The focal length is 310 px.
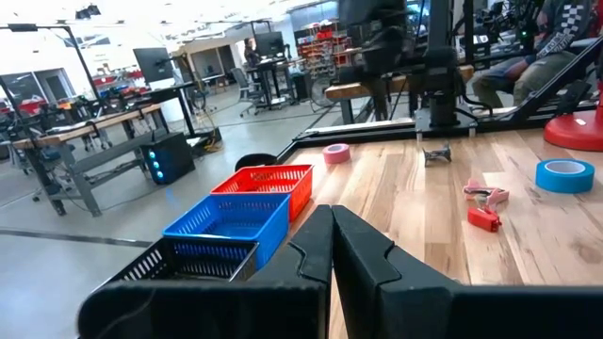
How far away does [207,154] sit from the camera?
434.3 centimetres

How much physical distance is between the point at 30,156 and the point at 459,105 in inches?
149.34

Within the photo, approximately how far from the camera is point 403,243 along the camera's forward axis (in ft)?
1.234

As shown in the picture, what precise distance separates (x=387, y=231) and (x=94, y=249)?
2703 mm

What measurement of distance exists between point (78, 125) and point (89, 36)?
2.174 metres

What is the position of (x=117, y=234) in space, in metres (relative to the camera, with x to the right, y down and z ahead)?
(-1.577, 0.521, 2.558)

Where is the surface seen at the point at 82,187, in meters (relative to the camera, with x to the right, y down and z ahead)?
(-2.153, 0.150, 2.939)

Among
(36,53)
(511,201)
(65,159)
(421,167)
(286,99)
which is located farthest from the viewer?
(286,99)

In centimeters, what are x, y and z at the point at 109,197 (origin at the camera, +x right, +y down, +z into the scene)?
(-223.6, 28.6, 348.8)

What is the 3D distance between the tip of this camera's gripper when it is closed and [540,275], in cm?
29.0

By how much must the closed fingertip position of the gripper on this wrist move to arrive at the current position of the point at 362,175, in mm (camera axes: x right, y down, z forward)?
(103, -13, 481)

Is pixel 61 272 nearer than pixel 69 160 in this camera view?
Yes

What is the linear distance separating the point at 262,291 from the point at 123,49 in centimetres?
546.6

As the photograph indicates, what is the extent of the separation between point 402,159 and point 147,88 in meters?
3.792

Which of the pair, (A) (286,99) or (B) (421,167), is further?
(A) (286,99)

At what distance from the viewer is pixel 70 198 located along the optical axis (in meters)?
3.098

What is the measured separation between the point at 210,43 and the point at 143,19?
100.2cm

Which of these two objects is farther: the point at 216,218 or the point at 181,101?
the point at 181,101

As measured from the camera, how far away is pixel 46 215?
335.4cm

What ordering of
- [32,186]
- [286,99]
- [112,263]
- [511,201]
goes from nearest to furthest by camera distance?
[511,201] < [112,263] < [32,186] < [286,99]

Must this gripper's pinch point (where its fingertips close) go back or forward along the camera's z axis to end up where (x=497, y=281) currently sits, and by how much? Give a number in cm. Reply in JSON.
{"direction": "forward", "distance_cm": 18.3}

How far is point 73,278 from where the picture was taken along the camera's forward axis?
6.717ft

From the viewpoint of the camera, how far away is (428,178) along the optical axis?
0.520 metres

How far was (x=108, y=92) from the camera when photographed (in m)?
3.505

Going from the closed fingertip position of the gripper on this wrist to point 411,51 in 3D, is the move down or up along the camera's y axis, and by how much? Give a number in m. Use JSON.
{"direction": "up", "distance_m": 0.212}

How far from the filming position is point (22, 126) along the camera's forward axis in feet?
9.607

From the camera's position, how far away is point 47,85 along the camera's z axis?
3815 mm
